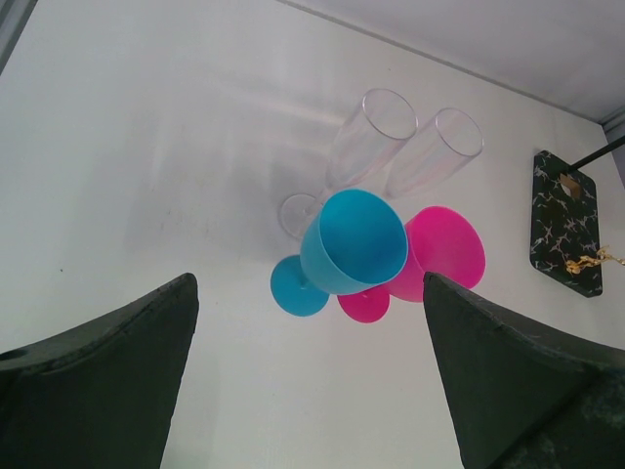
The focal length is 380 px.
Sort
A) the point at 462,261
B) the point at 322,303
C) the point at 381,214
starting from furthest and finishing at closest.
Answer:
the point at 322,303 → the point at 462,261 → the point at 381,214

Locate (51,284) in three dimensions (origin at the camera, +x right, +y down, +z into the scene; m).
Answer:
(-0.255, 0.048, 0.363)

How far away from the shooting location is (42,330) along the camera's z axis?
347mm

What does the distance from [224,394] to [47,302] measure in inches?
7.50

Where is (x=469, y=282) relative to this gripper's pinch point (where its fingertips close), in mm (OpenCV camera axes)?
(143, 25, 196)

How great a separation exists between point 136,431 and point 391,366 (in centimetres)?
40.2

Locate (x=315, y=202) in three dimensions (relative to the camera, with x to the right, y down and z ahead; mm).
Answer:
(1, -43, 502)

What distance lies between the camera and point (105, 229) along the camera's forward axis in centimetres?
40.1

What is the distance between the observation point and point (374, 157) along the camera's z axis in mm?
333

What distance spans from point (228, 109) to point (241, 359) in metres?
0.326

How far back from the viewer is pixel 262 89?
55.3cm

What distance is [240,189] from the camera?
477mm

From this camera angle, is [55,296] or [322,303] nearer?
[55,296]

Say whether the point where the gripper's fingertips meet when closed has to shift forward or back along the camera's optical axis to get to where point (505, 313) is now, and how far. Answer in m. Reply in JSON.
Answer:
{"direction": "back", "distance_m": 0.049}

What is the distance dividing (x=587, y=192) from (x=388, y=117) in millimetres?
613

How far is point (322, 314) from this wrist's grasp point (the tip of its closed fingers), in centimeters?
31.4

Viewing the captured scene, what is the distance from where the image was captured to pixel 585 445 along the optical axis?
0.065 meters

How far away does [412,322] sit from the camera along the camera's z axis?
0.494 meters

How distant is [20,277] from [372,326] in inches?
14.79

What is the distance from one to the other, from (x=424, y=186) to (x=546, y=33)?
1.897ft

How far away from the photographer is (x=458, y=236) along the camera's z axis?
1.224ft

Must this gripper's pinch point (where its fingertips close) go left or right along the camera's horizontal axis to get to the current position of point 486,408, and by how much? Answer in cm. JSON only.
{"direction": "right", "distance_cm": 4.6}

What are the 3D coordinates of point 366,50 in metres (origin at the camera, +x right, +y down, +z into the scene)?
(0.092, -0.331, 0.677)

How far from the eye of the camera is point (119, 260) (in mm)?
394

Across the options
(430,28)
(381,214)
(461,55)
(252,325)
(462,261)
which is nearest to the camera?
(381,214)

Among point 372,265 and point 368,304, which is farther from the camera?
point 368,304

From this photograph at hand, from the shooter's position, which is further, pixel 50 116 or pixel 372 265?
pixel 50 116
